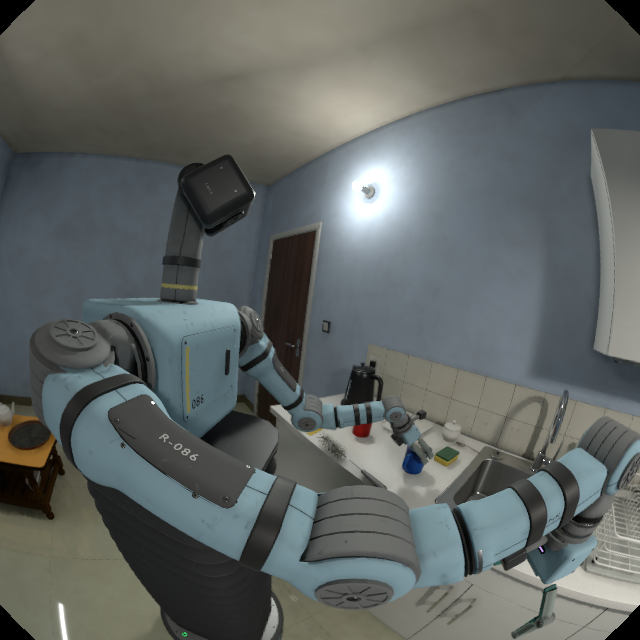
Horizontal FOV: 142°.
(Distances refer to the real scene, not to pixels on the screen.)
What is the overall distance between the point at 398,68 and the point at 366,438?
184.1 centimetres

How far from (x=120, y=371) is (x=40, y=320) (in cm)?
298.6

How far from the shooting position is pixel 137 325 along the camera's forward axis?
22.9 centimetres

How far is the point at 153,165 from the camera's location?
2.010 m

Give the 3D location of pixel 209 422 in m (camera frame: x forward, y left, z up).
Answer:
(0.368, 0.179, -0.166)

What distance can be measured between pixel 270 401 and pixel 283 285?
3.887ft

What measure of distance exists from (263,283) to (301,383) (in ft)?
4.051

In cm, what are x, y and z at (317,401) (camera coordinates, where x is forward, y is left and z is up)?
(67.7, 0.7, -22.1)

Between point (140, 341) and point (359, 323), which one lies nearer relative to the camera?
point (140, 341)

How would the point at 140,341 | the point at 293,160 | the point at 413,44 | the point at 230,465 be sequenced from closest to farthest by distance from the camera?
the point at 230,465 → the point at 140,341 → the point at 413,44 → the point at 293,160

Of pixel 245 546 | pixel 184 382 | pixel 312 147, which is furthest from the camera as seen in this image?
pixel 312 147

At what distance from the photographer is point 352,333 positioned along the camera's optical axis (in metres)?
1.654

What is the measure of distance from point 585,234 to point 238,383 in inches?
134.37

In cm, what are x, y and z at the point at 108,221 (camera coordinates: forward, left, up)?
(185.9, 214.2, 99.7)

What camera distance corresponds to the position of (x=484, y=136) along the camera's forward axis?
2.948 ft

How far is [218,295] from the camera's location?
2755mm

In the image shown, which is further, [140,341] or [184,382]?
[184,382]

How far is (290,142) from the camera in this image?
1.828 m

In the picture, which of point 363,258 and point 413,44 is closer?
point 413,44

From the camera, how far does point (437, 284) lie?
118.7 centimetres

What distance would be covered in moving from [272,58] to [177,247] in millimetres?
1419

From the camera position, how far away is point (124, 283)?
2089 mm

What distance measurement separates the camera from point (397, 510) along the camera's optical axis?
5.51 inches
